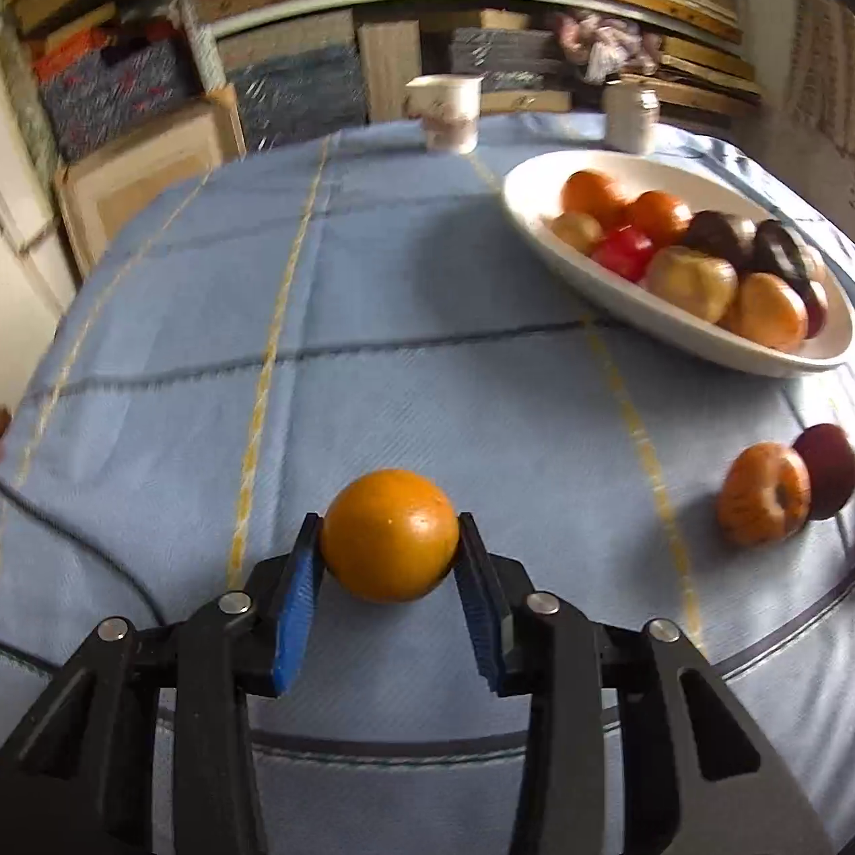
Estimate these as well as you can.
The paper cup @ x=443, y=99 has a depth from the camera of 306 millimetres.
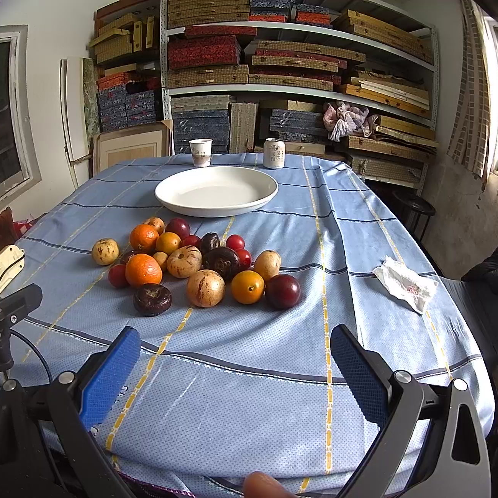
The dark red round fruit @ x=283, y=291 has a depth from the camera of 246 millimetres.
